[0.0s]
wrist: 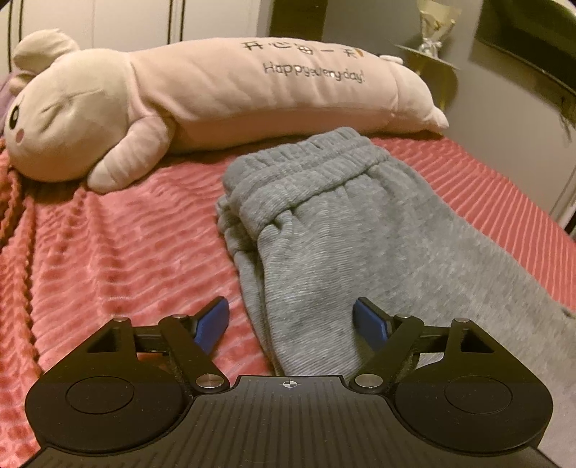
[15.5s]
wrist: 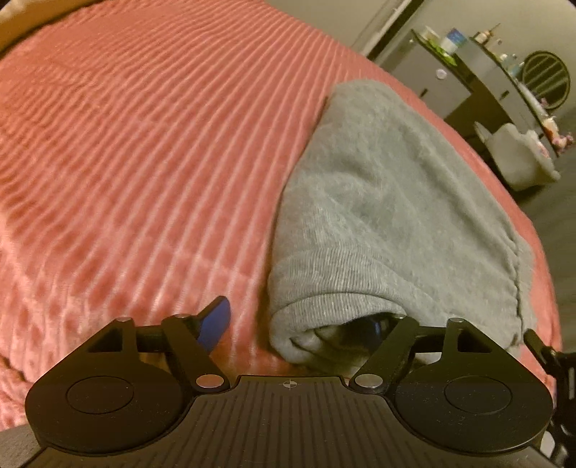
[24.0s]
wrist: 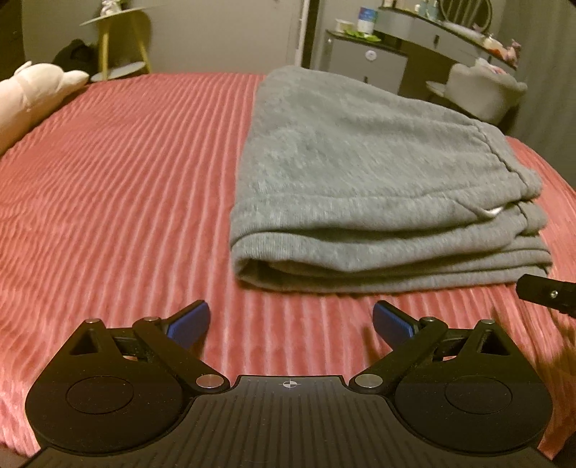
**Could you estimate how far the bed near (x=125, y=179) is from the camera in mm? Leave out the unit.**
244

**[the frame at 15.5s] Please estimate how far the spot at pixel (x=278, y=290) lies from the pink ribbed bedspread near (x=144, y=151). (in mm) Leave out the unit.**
115

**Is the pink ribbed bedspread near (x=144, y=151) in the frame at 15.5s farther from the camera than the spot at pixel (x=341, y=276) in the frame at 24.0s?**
no

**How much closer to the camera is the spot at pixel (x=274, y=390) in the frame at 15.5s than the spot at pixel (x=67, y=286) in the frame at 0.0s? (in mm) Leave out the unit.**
71

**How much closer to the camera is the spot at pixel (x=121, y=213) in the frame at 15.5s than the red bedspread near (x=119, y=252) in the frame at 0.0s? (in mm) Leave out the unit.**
38

